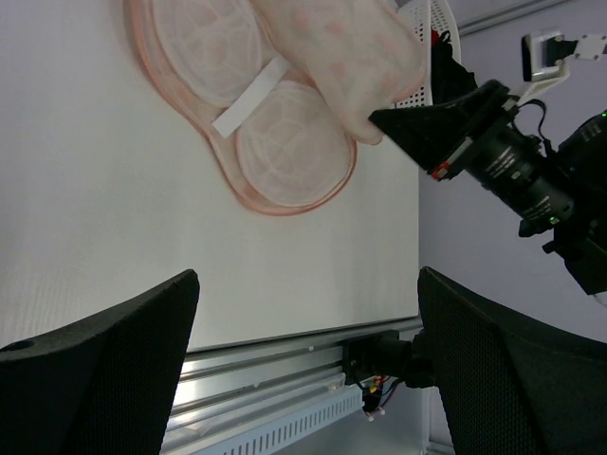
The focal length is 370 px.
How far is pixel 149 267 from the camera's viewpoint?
336mm

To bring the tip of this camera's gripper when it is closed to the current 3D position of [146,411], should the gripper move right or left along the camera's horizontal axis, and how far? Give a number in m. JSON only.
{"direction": "left", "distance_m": 0.043}

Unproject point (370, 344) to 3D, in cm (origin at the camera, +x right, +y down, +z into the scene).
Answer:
(10.5, 19.7, 63.3)

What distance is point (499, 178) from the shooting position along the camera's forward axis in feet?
1.158

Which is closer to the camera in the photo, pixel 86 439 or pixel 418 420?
pixel 86 439

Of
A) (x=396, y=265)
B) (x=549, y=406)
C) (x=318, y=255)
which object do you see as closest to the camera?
(x=549, y=406)

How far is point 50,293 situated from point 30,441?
0.829 ft

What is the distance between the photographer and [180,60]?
36.5 centimetres

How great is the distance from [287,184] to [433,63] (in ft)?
1.778

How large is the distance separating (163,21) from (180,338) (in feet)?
1.116

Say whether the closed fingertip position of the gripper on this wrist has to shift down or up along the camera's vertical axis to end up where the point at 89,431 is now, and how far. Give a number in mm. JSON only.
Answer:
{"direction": "down", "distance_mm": 24}

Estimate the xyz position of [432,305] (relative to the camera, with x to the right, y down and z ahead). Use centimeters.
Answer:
(4.3, 2.7, 13.1)

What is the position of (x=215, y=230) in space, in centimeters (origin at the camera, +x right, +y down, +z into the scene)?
(-10.0, 0.2, 39.9)

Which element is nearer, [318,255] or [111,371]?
[111,371]

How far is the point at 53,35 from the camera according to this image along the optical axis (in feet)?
0.921

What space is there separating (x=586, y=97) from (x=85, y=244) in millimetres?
950

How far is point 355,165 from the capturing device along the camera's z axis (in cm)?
61.0

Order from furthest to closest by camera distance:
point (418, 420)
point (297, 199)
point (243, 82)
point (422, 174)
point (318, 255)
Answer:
point (422, 174) → point (418, 420) → point (318, 255) → point (297, 199) → point (243, 82)

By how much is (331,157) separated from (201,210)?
0.250 m

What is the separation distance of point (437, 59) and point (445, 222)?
14.91 inches

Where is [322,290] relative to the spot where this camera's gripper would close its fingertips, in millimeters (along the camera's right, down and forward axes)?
(23, 73, 406)

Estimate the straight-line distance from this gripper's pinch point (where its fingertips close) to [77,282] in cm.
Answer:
22.8

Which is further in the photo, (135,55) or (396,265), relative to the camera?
(396,265)

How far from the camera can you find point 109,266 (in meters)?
0.307

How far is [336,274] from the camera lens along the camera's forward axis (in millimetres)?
586

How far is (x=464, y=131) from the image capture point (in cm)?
34.7

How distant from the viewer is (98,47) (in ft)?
1.005
